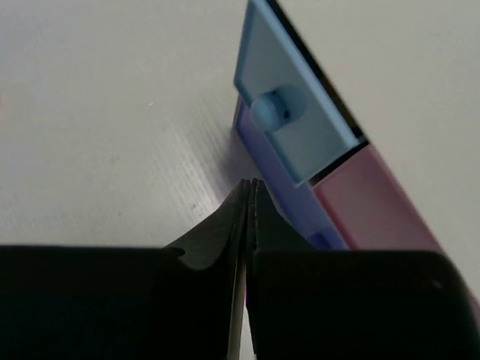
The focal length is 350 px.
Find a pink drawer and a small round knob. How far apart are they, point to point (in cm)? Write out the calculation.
Pink drawer: pixel (373, 199), depth ~ 14.5 cm
Small round knob: pixel (274, 107), depth ~ 16.2 cm
Offset across the image ~ 5.7 cm
Depth offset = 16.2 - 14.5 = 1.7 cm
Straight-line distance = sqrt(offset across the image**2 + depth offset**2) = sqrt(5.7**2 + 1.7**2) = 5.9 cm
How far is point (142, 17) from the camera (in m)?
0.308
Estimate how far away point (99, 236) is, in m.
0.245
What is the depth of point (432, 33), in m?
0.151
